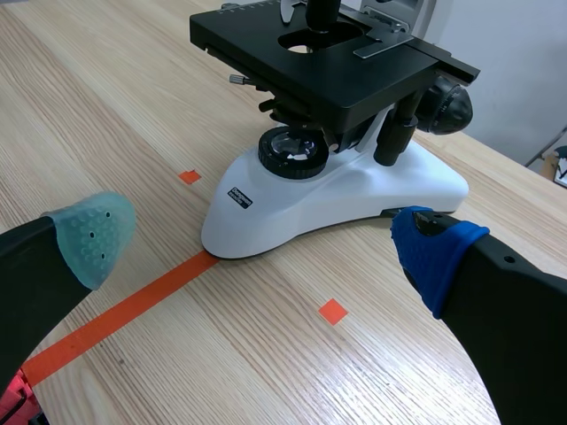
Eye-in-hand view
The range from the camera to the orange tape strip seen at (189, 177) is 385 mm.
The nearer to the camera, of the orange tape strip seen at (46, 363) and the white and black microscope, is the white and black microscope.
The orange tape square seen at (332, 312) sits 303 mm from the camera.
